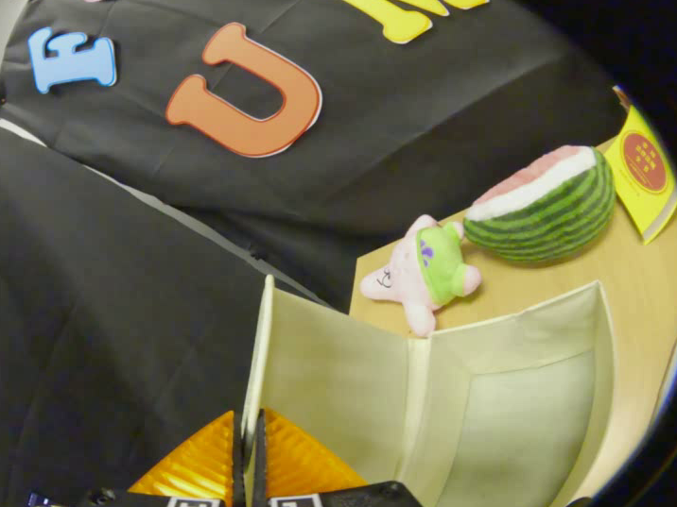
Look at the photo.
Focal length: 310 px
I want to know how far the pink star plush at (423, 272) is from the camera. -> 48.1 centimeters
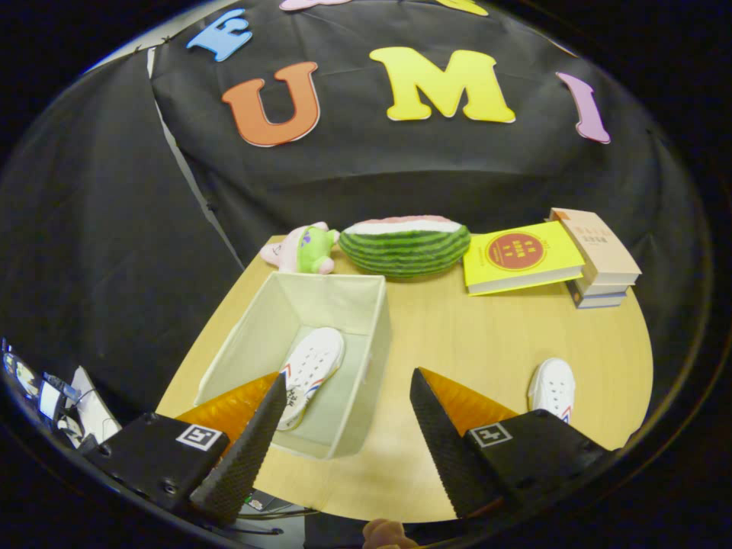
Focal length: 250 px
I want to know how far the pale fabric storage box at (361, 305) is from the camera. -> 38.9 centimeters
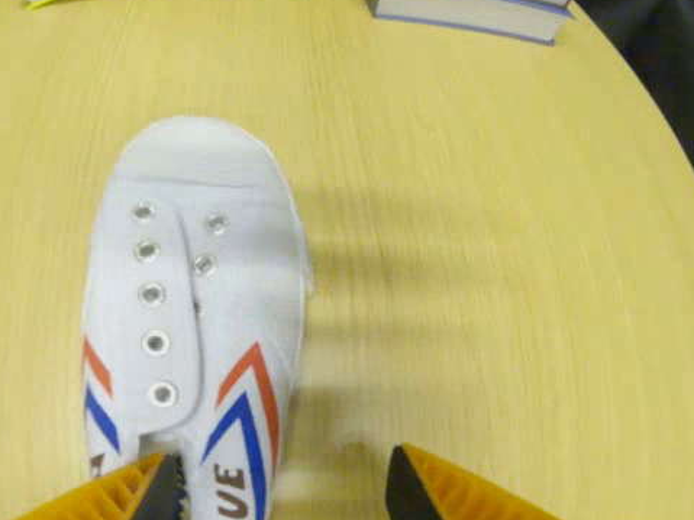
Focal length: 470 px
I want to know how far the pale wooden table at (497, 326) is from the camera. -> 20.6 centimeters
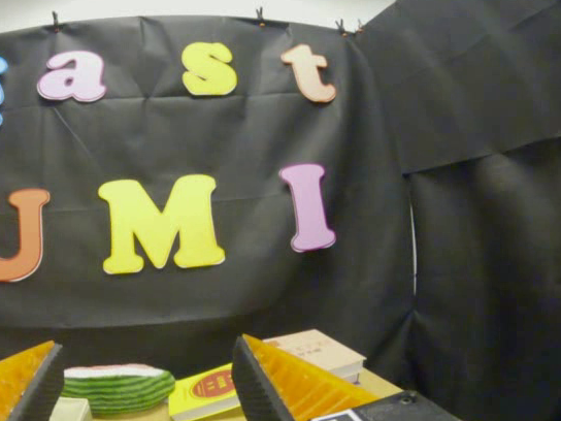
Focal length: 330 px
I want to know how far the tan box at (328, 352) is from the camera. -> 73.6 centimeters
